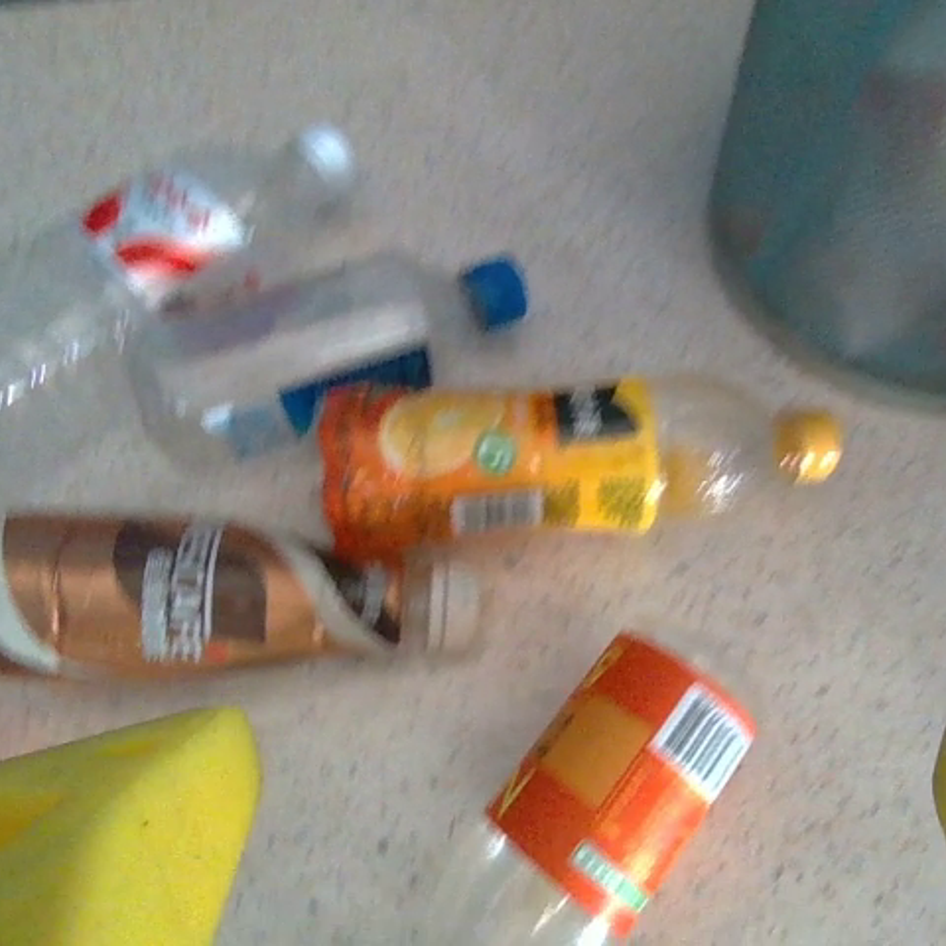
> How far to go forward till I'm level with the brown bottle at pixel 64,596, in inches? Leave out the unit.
4.9
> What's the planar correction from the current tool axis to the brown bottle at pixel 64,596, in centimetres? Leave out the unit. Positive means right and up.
(-16.7, -7.0)
